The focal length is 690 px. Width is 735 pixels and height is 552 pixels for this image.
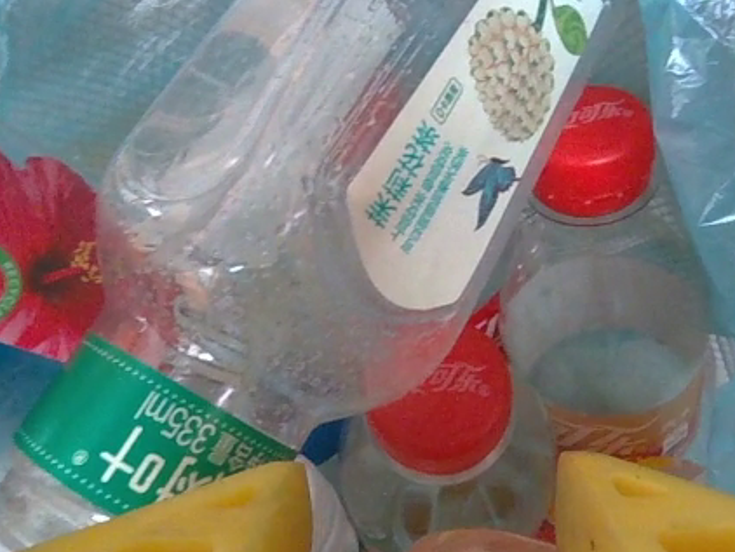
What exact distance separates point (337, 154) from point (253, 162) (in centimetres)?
1.3

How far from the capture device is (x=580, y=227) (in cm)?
15.5

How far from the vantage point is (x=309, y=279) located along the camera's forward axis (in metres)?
0.101

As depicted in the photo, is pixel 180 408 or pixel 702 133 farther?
pixel 702 133

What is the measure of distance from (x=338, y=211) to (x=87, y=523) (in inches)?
2.10

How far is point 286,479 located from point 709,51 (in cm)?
11.2

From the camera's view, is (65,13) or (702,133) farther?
(65,13)

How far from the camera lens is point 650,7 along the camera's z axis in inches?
5.20

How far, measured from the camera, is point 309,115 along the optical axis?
10.3 cm

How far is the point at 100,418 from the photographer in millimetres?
91

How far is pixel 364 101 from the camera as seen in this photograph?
0.106 metres

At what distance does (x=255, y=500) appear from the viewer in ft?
0.262

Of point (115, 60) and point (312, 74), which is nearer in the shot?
point (312, 74)

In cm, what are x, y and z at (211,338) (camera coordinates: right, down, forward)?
(-2.1, 0.9, 9.7)

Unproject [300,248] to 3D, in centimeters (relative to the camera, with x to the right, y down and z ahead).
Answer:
(-1.0, -0.4, 10.0)

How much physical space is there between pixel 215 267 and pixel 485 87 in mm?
54

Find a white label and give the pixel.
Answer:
[445, 178]

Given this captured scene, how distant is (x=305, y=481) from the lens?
91mm
